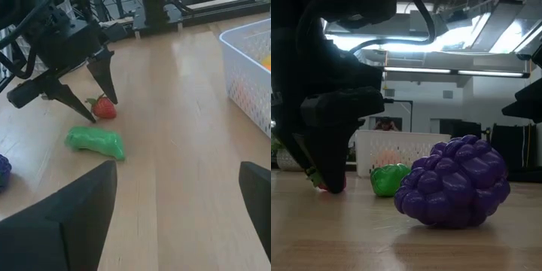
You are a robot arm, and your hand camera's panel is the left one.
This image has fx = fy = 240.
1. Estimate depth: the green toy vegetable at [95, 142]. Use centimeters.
30.4
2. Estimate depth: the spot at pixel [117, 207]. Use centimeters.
25.3
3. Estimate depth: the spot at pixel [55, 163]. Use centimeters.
32.7
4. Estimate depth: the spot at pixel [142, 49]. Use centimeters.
55.0
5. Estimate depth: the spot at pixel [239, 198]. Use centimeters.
22.5
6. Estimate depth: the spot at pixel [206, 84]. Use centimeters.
38.5
